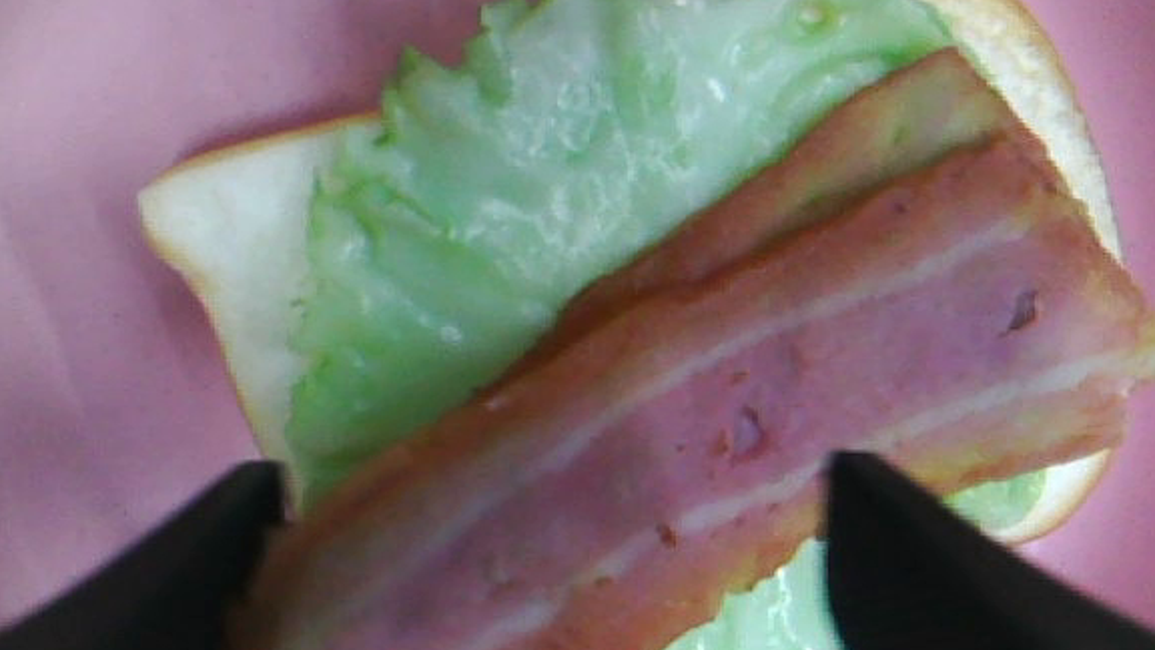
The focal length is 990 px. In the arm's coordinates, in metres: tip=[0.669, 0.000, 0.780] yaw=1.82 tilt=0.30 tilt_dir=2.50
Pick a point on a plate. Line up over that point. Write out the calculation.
Plate: pixel (141, 1)
Going straight down, the gripper lands at: (542, 509)
Error right in the image ≈ -0.048 m
Error up in the image ≈ 0.062 m
Image right, in the arm's axes = (cos(yaw), sin(yaw)) = (cos(1.82), sin(1.82)) = (-0.247, 0.969)
Image up, in the arm's axes = (-sin(yaw), cos(yaw)) = (-0.969, -0.247)
Move = error right × image right + error up × image up = -0.048 × (-0.247, 0.969) + 0.062 × (-0.969, -0.247) = (-0.048, -0.062) m
Goal = tip + move = (0.669, 0.000) + (-0.048, -0.062) = (0.621, -0.062) m
Length of the move = √((-0.048)² + (-0.062)²) = 0.078 m
Lined up before moving (within 0.02 m)? 0.078 ≥ 0.02, so no
